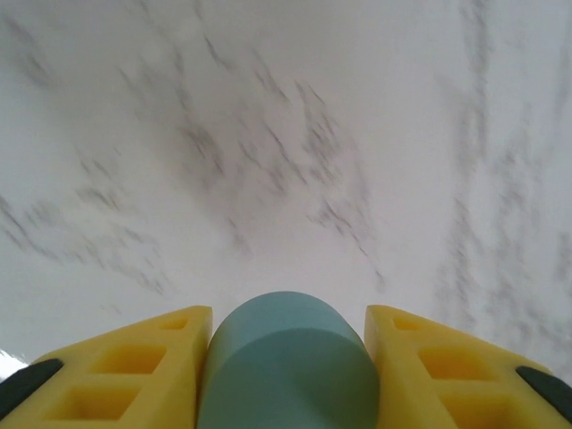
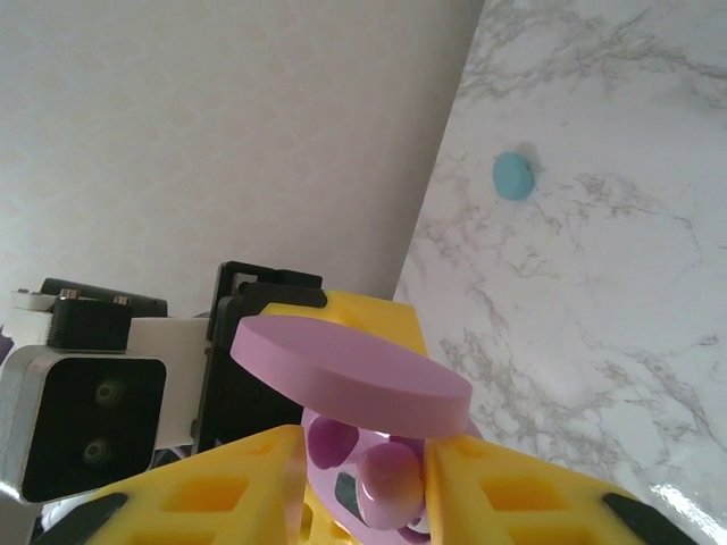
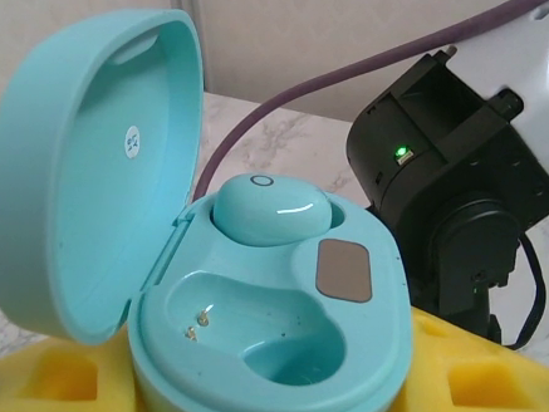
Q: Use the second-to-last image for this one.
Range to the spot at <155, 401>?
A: Maybe 0.151m.
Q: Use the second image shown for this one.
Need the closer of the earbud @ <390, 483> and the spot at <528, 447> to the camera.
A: Should be the earbud @ <390, 483>.
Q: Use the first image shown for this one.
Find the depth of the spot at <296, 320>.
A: I'd say 0.075m.
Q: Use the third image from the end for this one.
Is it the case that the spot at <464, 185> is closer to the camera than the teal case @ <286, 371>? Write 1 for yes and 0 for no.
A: 0
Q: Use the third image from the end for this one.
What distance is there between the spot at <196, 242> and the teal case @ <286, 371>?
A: The distance is about 0.092m.
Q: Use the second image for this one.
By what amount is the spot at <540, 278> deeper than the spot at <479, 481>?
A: 0.421m behind.
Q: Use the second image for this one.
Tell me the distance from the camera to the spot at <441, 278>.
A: 0.656m.
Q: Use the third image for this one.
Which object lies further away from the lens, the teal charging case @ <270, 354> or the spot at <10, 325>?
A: My answer is the spot at <10, 325>.
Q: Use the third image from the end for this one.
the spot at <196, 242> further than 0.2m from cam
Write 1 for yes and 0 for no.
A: 0
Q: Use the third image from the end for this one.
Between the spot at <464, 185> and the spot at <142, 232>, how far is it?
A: Somewhere around 0.200m.
